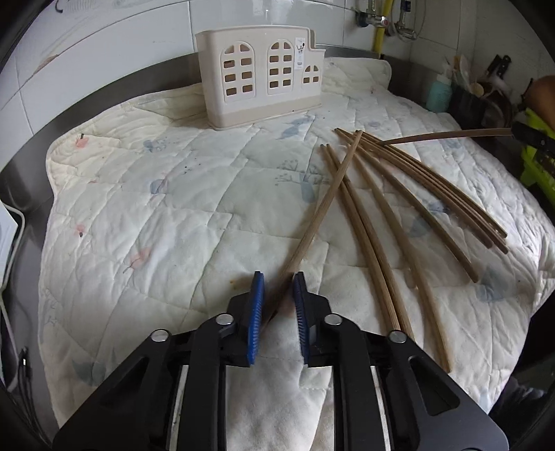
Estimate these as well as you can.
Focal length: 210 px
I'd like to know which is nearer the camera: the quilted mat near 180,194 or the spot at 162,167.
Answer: That would be the quilted mat near 180,194.
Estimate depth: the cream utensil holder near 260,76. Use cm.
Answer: I'd say 23.1 cm.
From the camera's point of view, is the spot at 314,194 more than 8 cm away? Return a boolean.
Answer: True
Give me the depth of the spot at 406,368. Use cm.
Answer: Roughly 4.7 cm from the viewpoint.
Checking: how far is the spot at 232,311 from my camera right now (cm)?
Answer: About 9.0 cm.
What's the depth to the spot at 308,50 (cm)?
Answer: About 23.3 cm.
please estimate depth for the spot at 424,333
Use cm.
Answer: Looks like 9.8 cm.
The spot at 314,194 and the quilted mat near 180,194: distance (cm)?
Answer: Best guess: 12.0 cm.
